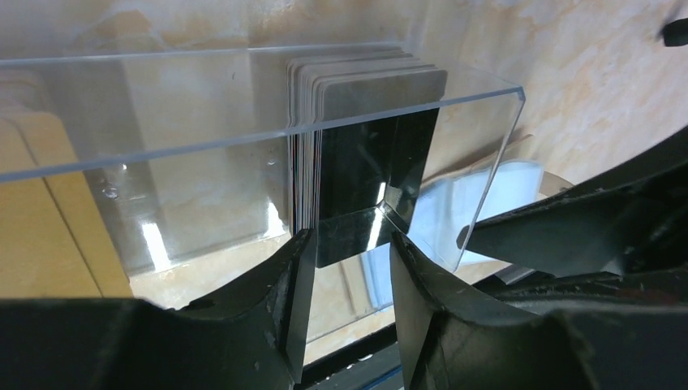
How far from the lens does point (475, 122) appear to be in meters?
0.22

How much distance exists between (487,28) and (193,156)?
154mm

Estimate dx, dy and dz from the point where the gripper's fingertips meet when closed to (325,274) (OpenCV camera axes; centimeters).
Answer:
(-1.5, 3.1, 7.5)

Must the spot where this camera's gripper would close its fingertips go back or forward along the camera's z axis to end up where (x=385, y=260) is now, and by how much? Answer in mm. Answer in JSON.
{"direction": "forward", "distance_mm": 89}

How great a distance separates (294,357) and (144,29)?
107 mm

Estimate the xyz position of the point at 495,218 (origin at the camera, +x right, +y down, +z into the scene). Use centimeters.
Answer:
(6.4, 1.0, 15.3)

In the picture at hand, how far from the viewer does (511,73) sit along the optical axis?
0.21m

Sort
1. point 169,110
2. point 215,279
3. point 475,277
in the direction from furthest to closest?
point 475,277
point 215,279
point 169,110

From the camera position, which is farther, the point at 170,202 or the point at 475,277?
the point at 475,277

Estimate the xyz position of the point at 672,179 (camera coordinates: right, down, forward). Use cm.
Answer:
(11.1, -0.5, 12.0)

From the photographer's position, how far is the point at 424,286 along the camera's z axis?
0.283ft

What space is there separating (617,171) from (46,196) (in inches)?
7.33

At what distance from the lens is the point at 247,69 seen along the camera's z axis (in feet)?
0.42

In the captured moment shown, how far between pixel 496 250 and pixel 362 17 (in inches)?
4.53

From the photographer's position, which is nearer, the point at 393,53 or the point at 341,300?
the point at 393,53

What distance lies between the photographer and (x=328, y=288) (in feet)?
0.77

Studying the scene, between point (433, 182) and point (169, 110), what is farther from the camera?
point (433, 182)

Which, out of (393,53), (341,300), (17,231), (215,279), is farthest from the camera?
(341,300)

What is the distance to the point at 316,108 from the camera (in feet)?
0.39

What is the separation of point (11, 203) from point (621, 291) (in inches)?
6.51

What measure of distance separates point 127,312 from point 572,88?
0.30 metres

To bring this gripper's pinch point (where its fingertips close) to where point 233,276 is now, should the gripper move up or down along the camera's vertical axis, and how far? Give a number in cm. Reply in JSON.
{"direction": "down", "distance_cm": 2.3}

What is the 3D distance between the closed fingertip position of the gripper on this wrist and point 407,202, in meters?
0.04

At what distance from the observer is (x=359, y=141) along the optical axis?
13.2cm

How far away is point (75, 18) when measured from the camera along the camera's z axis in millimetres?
95

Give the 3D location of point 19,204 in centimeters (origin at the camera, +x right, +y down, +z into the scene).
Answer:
(-8.1, 0.2, 8.5)

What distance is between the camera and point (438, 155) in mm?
215
